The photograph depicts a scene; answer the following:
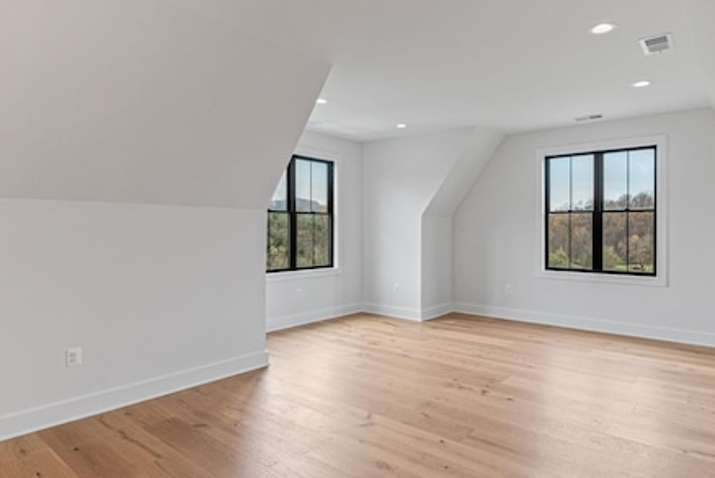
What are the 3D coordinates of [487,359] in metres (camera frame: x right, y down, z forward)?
(1.19, 1.10, 4.21)

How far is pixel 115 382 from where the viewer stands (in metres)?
3.19

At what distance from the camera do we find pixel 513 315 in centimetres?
602

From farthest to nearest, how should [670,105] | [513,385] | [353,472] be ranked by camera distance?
1. [670,105]
2. [513,385]
3. [353,472]

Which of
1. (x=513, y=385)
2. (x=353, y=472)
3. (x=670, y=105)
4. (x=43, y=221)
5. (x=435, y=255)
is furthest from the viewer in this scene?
(x=435, y=255)

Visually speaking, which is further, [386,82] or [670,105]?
[670,105]

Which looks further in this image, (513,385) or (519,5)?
(513,385)

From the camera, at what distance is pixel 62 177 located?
2.84 meters

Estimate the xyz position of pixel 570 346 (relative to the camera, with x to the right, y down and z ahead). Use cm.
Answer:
(214, 108, 460)

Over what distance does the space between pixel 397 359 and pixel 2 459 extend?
9.30 feet

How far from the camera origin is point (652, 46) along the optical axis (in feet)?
9.81

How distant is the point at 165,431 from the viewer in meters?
2.77

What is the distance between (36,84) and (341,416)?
8.04 feet

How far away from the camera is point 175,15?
7.75 feet

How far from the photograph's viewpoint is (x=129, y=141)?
2878 mm

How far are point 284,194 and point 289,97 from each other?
99.5 inches

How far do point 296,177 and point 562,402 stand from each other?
155 inches

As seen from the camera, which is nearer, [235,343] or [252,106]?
[252,106]

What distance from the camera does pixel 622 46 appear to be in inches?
118

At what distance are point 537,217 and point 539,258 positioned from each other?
51 centimetres

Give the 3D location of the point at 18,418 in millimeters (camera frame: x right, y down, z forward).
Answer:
(-1969, 1048, 2773)

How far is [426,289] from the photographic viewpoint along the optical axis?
615 cm

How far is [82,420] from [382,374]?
6.93ft
